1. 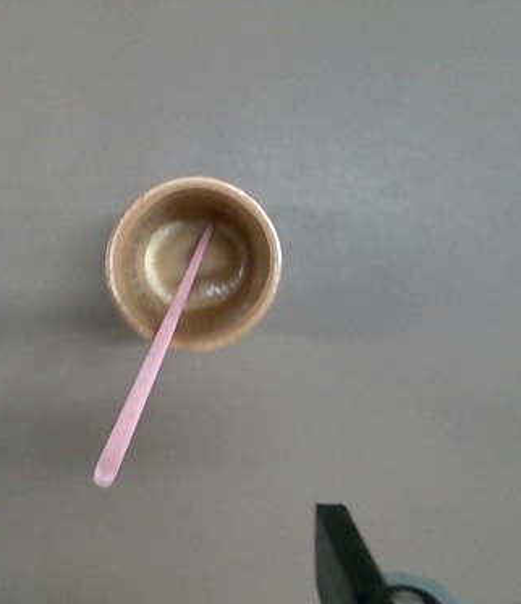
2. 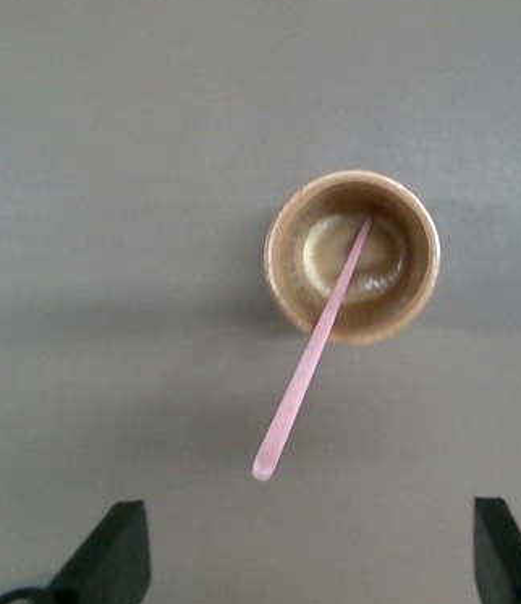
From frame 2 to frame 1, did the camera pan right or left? right
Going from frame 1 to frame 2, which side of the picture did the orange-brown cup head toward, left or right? right
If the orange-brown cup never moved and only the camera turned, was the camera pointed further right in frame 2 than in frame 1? no
